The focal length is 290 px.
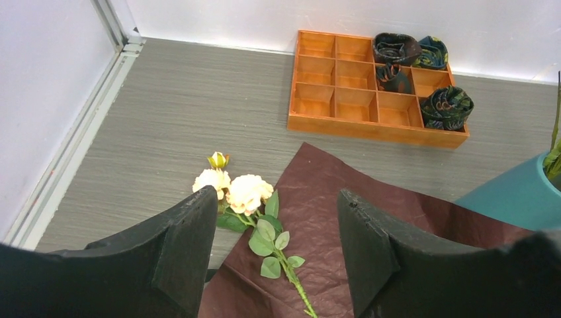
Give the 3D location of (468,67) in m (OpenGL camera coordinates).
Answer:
(0.461, 0.230, -0.695)

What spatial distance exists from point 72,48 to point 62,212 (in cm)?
34.4

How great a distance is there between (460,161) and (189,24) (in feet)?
2.19

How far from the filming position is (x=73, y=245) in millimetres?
441

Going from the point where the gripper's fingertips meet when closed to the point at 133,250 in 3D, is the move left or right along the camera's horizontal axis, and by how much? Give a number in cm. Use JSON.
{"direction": "left", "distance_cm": 3.3}

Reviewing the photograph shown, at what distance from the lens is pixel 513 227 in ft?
1.12

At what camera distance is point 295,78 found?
582 mm

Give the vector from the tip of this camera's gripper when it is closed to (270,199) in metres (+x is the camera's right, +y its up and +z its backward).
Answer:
(-0.013, -0.043, -0.313)

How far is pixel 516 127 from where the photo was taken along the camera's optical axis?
24.16 inches

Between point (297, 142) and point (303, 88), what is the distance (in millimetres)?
119

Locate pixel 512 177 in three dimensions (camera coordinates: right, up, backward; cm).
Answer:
(27.8, -2.0, -33.8)

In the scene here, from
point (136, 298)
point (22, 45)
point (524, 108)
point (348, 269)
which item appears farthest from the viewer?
point (524, 108)

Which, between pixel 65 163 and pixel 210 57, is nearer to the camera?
pixel 65 163

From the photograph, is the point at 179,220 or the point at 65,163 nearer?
the point at 179,220

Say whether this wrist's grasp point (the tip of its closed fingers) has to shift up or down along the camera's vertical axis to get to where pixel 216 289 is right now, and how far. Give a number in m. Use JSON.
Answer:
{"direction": "down", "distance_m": 0.152}

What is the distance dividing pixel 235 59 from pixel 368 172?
1.308 feet

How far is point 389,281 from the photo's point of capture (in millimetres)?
78

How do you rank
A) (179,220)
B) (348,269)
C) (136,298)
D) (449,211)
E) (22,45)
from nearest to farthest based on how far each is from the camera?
1. (136,298)
2. (179,220)
3. (348,269)
4. (449,211)
5. (22,45)

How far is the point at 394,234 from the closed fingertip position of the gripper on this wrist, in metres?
0.08

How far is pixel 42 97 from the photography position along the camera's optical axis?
1.718ft

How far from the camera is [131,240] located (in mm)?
78

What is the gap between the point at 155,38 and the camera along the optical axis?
0.70 m

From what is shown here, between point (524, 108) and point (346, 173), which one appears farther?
point (524, 108)

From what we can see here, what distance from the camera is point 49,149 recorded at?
55.6 centimetres

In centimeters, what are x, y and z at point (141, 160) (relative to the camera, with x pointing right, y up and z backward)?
(-25.5, 0.1, -52.3)

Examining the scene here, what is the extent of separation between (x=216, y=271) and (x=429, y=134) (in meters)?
0.45

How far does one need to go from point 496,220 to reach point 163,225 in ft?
1.35
